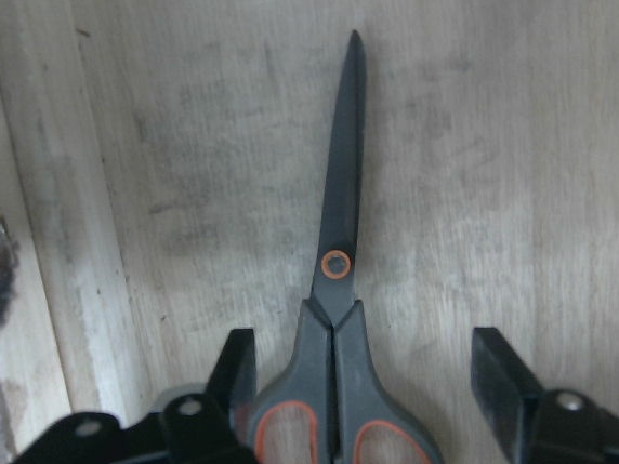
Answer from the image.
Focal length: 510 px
**Question:** What's the camera's distance to point 303,108? Measure in mm. A rough figure will do.
**Answer:** 182 mm

**Question:** What's the depth of point 433,209 in this frame? Measure in mm. A rough figure will do.
**Answer:** 188 mm

**Question:** Point 396,397 further away than point 70,173?
**Answer:** yes

**Question:** depth from camera for point 220,240
Measure in mm. A rough figure will do.
**Answer:** 190 mm

**Question:** What's the distance from my viewpoint to point 554,137? Measure in mm. A rough figure will do.
**Answer:** 184 mm

**Question:** Range to point 359,36? Measure in mm. A rough figure will do.
**Answer:** 177 mm

**Question:** How far is point 396,397 from point 554,137? Measure in mm. A rough figure will do.
**Answer:** 117 mm

**Question:** If I drew a straight line from point 303,108 to point 433,209, how long would it be? Measure in mm. A rough figure will do.
**Answer:** 61 mm

